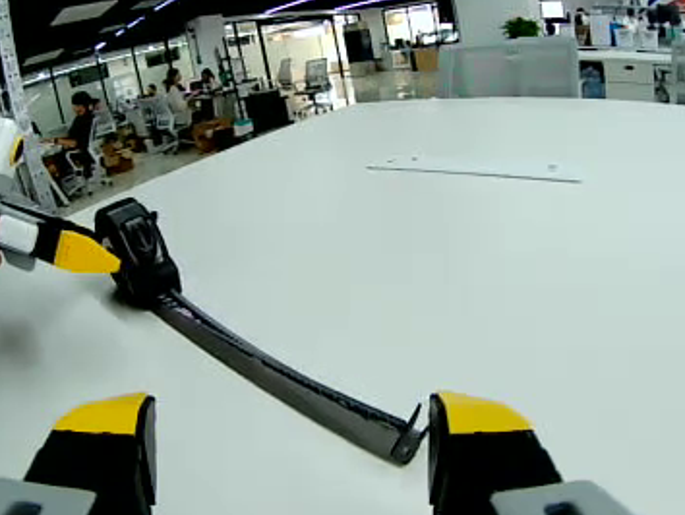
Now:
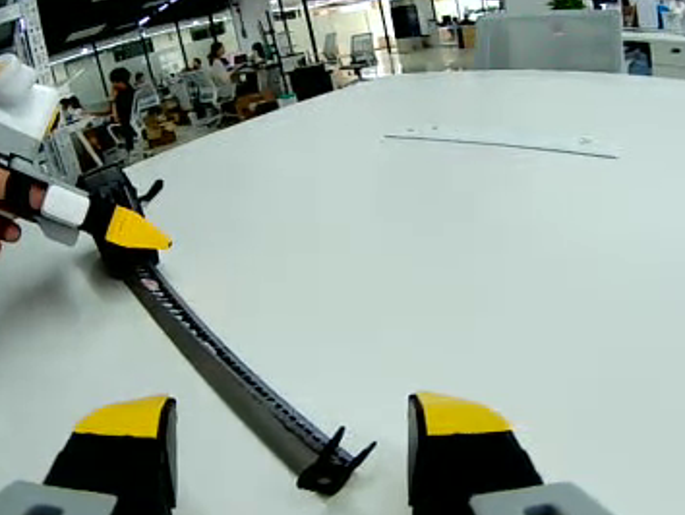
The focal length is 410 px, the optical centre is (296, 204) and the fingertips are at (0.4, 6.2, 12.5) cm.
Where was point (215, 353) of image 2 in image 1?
[267, 364]
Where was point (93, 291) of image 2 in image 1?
[115, 315]
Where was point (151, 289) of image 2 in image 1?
[176, 309]
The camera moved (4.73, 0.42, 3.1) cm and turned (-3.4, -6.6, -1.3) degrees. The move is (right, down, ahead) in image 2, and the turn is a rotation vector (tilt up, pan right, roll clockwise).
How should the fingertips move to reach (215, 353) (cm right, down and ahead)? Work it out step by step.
Match in image 1: (267, 364)
Lens distortion: small
With the camera's turn undone = (267, 364) rotated by (3.4, 6.6, 1.3) degrees = (311, 336)
Shift in x = 311 − 215 = 96 px
Pixels from centre = 311 − 296 = 15 px
Depth = (focal length × move right − pixels from centre × move ahead) / shift = (410 × 4.73 − 15 × 3.1) / 96 = (1939.3 − 46.5) / 96 = 1892.8 / 96 = 19.7 cm
Right of the camera ≈ -4.1 cm
Down from the camera ≈ 7.6 cm
From the fingertips = (right, down, depth) − fingertips = (-4.1, 7.6, 19.7) − (0.4, 6.2, 12.5) = (-4.5, 1.4, 7.2) cm
Would the fingertips close on that exact spot? no
